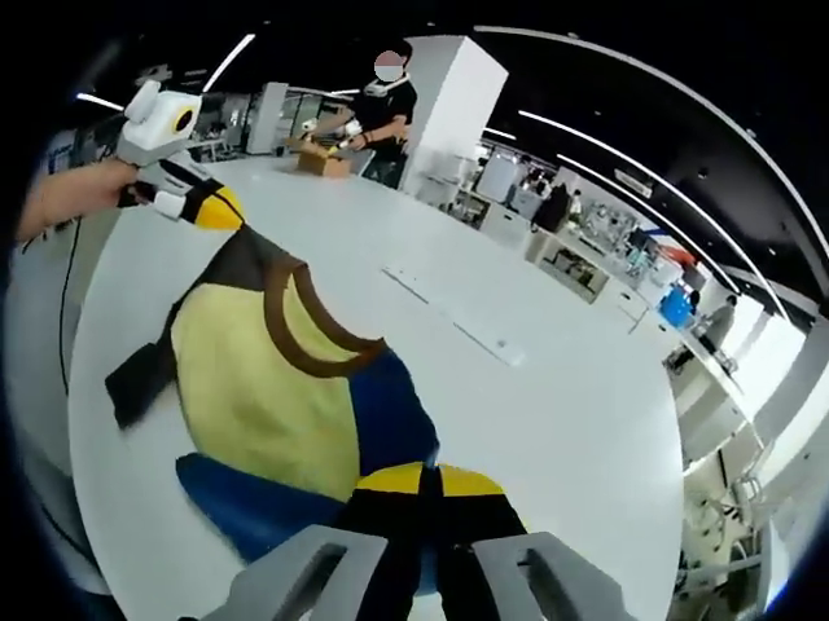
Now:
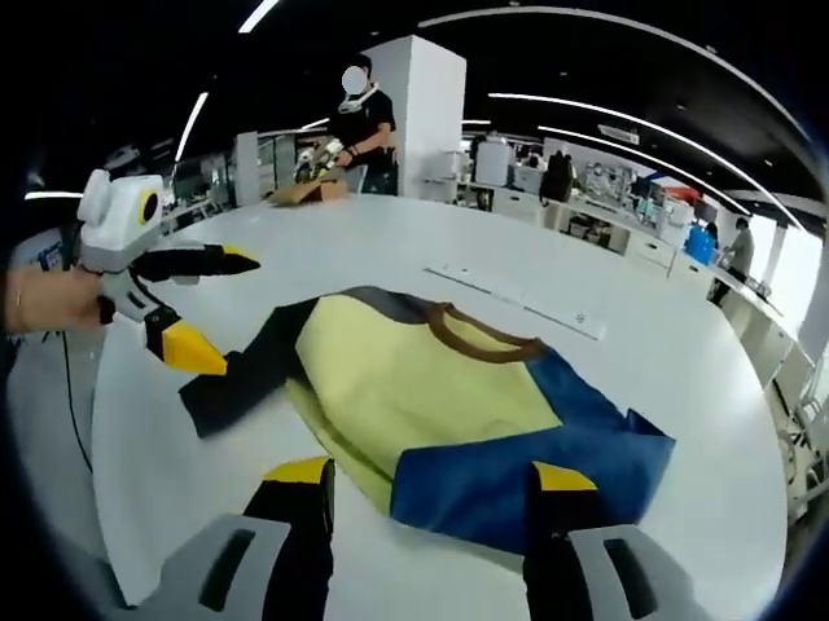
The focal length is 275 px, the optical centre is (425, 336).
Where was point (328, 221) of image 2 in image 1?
[320, 197]
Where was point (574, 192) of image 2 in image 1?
[571, 225]
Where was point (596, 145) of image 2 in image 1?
[607, 187]
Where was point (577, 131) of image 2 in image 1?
[593, 169]
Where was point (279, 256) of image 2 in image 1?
[266, 223]
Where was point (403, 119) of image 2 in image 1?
[426, 114]
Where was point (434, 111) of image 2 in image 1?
[459, 114]
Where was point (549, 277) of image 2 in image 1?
[494, 301]
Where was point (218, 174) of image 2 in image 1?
[238, 115]
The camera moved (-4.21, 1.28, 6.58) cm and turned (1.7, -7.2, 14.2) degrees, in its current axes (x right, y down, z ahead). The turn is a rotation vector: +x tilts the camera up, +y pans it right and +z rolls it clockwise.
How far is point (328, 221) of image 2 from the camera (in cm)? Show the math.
In image 1: (320, 197)
Lens distortion: too large to triangulate
Depth ≈ 72.3 cm
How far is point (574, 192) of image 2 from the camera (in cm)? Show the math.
In image 1: (571, 225)
Lens distortion: too large to triangulate
Depth ≈ 379.1 cm
